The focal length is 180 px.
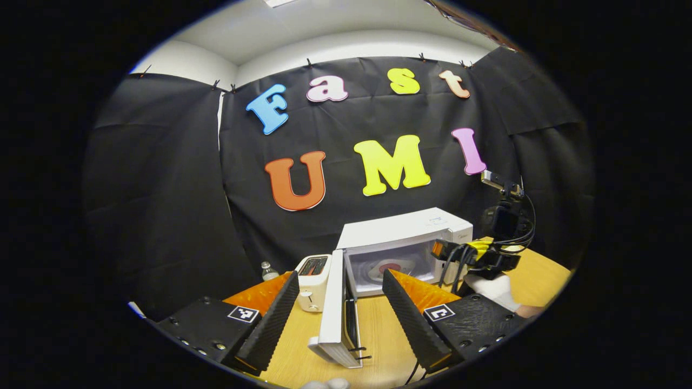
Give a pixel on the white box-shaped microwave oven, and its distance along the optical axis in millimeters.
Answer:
(403, 237), 418 millimeters

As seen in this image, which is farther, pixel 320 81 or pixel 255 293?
pixel 320 81

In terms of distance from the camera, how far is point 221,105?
69.1 centimetres

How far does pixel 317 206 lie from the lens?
2.568 ft

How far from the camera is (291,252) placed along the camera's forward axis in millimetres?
777

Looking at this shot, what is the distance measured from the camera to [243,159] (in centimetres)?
73.8

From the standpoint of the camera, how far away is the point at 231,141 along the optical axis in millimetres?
716

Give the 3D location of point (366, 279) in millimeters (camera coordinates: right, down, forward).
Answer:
(82, 324, 536)

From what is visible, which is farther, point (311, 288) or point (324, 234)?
point (324, 234)

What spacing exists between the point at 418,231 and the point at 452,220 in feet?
0.435

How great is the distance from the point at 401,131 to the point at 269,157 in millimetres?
671

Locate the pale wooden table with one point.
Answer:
(378, 335)

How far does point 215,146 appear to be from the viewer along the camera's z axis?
656mm

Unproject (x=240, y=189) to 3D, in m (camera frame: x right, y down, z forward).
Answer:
(-0.496, -0.043, 0.733)

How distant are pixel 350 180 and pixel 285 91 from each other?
0.686 metres

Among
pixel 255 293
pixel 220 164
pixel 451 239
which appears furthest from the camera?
pixel 220 164

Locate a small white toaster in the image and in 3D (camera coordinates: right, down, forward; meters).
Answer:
(313, 273), at (-0.085, 0.251, 0.453)

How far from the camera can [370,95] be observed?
769 millimetres

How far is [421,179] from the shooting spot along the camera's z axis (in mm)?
765

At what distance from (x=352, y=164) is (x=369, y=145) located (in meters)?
0.138
